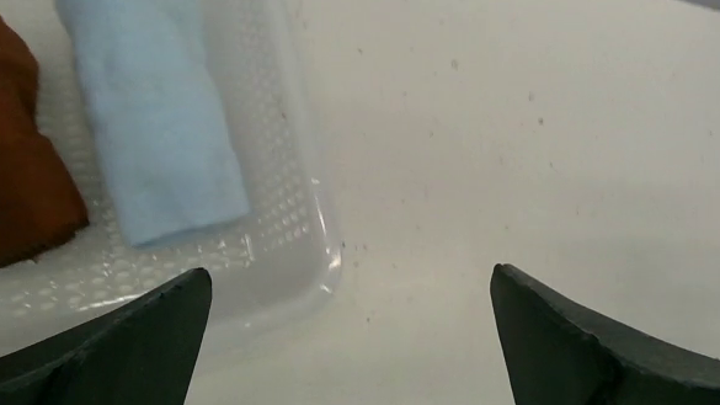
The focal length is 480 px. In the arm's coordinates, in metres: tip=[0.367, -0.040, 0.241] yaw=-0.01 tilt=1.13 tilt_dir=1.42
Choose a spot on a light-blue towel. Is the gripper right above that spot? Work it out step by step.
Light-blue towel: at (128, 8)
Where the gripper would land: (271, 303)
Offset right in the image ~ -0.109 m
Offset up in the image ~ 0.175 m
Image right, in the arm's axes = (cos(yaw), sin(yaw)) = (cos(-0.01), sin(-0.01)) = (1.000, -0.010)
Image up, in the arm's axes = (-sin(yaw), cos(yaw)) = (0.010, 1.000)
Move = offset right * image right + offset up * image up = -0.109 * (1.000, -0.010) + 0.175 * (0.010, 1.000) = (-0.107, 0.176) m
Goal = tip + move = (0.367, -0.040) + (-0.107, 0.176) = (0.260, 0.136) m
Distance to move = sqrt((-0.107)**2 + 0.176**2) = 0.206 m
Lined up (within 0.02 m)? 0.206 >= 0.02, so no
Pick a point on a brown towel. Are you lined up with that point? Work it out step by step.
Brown towel: at (30, 202)
Where the gripper would land: (271, 303)
Offset right in the image ~ -0.146 m
Offset up in the image ~ 0.050 m
Image right, in the arm's axes = (cos(yaw), sin(yaw)) = (cos(-0.01), sin(-0.01)) = (1.000, -0.010)
Image up, in the arm's axes = (-sin(yaw), cos(yaw)) = (0.010, 1.000)
Move = offset right * image right + offset up * image up = -0.146 * (1.000, -0.010) + 0.050 * (0.010, 1.000) = (-0.145, 0.051) m
Goal = tip + move = (0.367, -0.040) + (-0.145, 0.051) = (0.222, 0.011) m
Distance to move = sqrt((-0.145)**2 + 0.051**2) = 0.154 m
Lined up (within 0.02 m)? 0.154 >= 0.02, so no
